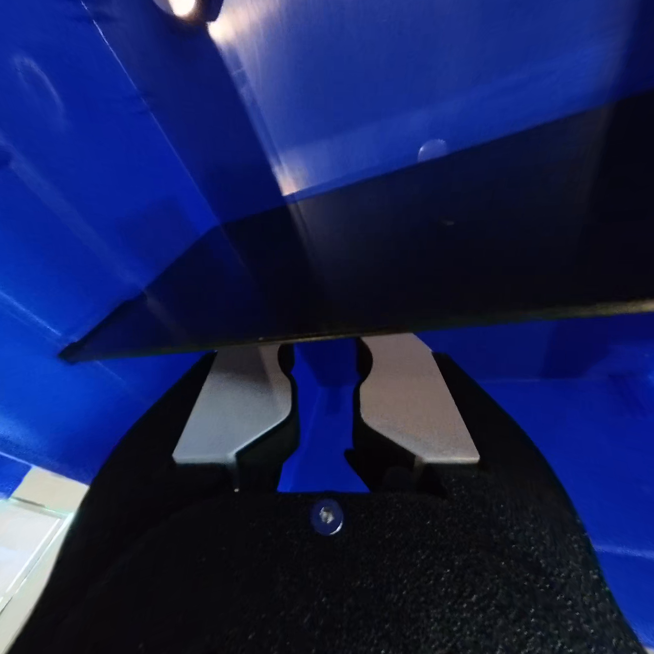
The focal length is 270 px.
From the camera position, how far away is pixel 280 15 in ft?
0.245

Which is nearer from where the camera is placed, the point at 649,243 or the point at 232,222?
the point at 649,243

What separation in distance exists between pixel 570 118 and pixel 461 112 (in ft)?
0.091

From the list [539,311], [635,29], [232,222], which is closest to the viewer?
[539,311]

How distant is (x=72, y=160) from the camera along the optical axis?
79 millimetres

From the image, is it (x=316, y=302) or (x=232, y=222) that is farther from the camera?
(x=232, y=222)

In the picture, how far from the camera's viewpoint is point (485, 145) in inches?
3.21

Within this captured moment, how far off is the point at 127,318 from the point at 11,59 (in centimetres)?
6.8

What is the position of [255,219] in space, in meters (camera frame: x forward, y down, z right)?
(0.110, -0.043, -0.029)

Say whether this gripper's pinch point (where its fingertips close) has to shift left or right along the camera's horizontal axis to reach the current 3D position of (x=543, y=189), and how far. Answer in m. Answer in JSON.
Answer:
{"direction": "right", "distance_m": 0.044}

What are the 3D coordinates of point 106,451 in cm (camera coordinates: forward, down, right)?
(8.4, 3.8, -6.8)

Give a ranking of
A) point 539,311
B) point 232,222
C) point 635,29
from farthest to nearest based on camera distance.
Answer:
point 232,222 > point 635,29 > point 539,311

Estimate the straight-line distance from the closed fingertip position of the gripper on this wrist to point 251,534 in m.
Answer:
0.107

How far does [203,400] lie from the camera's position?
7.6 centimetres

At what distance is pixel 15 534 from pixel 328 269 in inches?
190.37

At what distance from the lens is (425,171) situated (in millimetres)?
83

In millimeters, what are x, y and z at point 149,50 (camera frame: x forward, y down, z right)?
(85, -86, -55)

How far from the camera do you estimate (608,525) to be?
0.112m

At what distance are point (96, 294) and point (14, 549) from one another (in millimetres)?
4818

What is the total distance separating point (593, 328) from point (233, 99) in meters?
0.174

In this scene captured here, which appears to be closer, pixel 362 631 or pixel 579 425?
pixel 362 631

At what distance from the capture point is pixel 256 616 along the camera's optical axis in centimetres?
3.8

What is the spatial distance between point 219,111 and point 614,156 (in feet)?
0.357

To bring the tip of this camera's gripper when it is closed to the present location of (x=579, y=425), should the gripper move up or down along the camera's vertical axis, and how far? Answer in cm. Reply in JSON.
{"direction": "down", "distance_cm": 5.9}

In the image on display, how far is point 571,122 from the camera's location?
0.072 metres

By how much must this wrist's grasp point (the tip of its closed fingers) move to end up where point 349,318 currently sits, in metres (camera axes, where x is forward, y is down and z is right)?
(-0.097, 0.009, 0.005)

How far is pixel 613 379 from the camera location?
143mm
